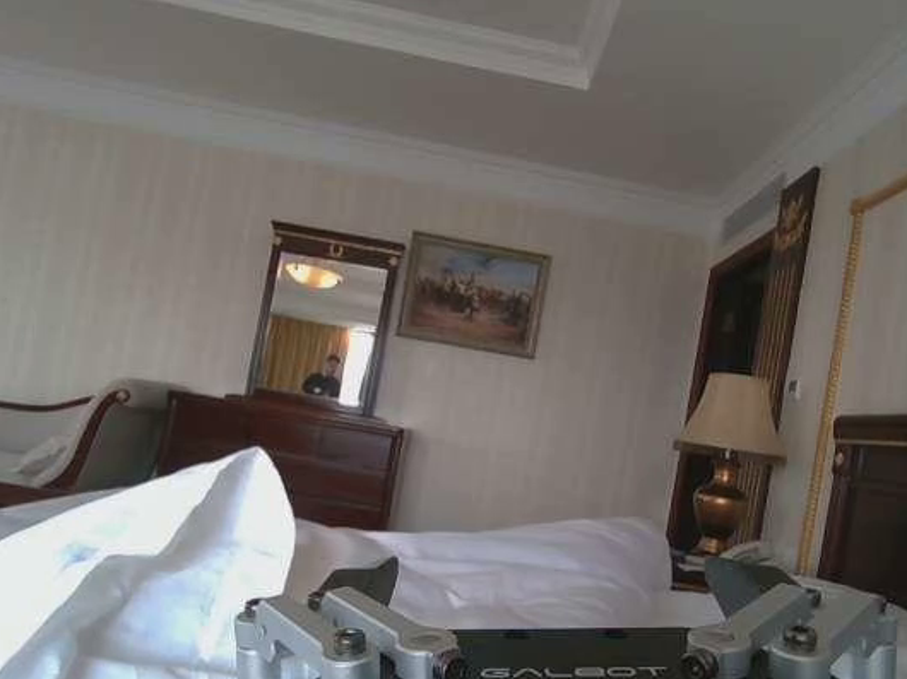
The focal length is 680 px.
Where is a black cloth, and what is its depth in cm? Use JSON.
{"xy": [317, 385], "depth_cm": 380.5}
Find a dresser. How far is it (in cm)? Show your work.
Position in the image: (336, 459)
Opposite edges: (167, 432), (395, 481)
Size in pixels = sqrt((395 - 167)^2 + (481 - 432)^2) = 233 px
Real size: about 114.4 cm
Depth = focal length * real size / size in pixels = 680 * 114.4 / 233 = 333.9 cm
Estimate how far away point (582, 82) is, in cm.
295.1
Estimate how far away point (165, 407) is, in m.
3.326
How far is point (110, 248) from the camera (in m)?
3.758
